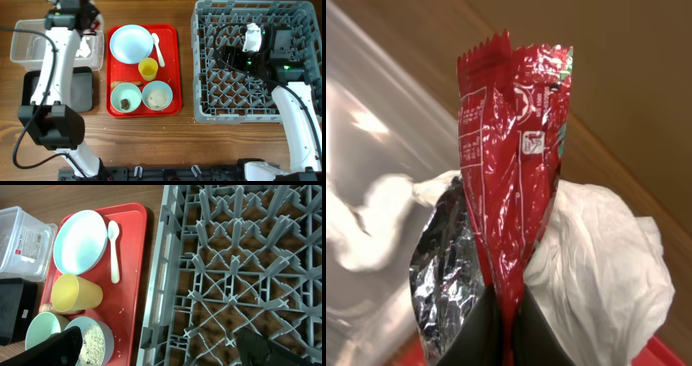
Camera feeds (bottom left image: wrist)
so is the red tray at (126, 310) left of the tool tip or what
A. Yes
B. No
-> A
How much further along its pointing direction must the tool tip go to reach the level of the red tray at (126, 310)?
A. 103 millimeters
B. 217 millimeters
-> B
